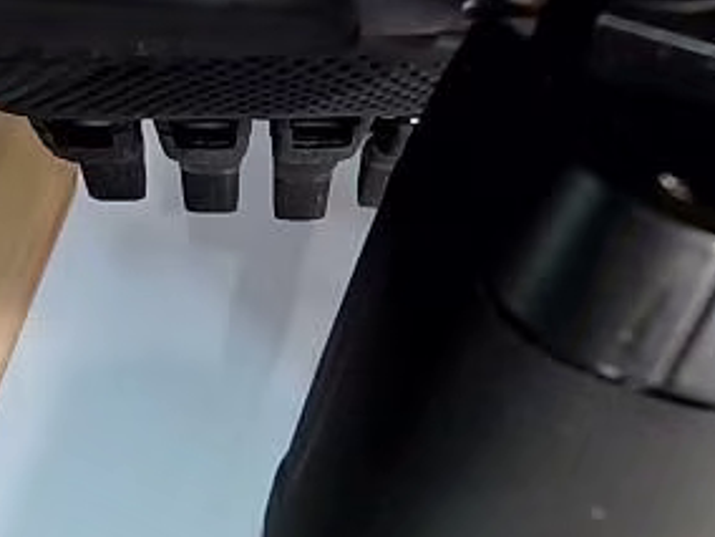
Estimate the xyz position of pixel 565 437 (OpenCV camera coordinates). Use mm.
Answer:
(17, 14, 66)

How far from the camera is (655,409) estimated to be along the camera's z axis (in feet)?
0.209

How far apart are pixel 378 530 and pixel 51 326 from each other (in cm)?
44.2

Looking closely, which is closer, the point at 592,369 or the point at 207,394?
the point at 592,369

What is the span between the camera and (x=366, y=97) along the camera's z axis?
97 mm

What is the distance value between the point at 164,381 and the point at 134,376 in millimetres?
28

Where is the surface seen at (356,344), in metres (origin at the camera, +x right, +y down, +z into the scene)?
(0.000, 0.007, 0.072)

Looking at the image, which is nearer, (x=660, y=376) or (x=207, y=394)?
(x=660, y=376)

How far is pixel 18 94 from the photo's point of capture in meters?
0.089

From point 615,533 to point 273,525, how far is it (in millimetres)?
36

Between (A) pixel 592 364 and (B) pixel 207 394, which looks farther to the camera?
(B) pixel 207 394

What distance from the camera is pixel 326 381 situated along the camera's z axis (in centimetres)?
7.7

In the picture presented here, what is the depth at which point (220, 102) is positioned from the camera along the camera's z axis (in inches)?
3.74

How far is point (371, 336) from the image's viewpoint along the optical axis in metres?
0.071

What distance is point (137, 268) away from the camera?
42.9 cm

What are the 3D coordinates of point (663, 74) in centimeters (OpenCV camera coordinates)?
(2.3, -1.5, 6.1)

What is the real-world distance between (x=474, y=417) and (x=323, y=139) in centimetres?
8.3

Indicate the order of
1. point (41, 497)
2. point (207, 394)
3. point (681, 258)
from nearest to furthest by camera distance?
point (681, 258) < point (207, 394) < point (41, 497)

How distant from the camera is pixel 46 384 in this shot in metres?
0.454

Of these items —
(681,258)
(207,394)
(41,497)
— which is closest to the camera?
(681,258)

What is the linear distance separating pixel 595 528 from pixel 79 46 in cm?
6.3

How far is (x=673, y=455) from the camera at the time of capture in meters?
0.066

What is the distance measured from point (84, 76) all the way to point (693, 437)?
0.241 ft
